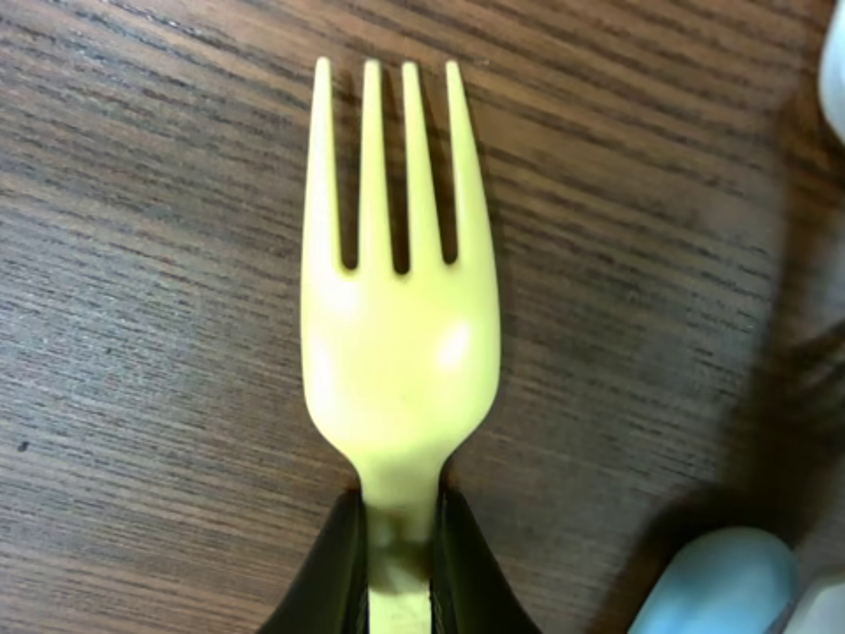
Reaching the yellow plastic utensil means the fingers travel 0.0 centimetres left, 3.6 centimetres up and 0.1 centimetres back.
